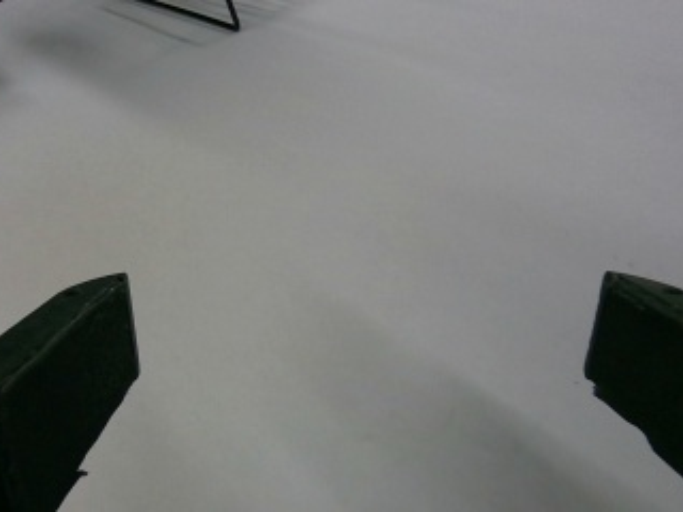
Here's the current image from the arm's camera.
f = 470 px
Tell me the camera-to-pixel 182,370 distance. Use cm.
16.1 cm
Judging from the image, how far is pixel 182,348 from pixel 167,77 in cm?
21.1 cm
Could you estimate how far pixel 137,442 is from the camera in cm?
14.6 cm
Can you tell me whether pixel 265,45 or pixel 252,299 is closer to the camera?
pixel 252,299
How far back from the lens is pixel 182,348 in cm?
16.6 cm
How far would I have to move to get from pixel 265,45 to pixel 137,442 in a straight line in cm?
25.6 cm
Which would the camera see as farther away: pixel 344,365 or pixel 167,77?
pixel 167,77
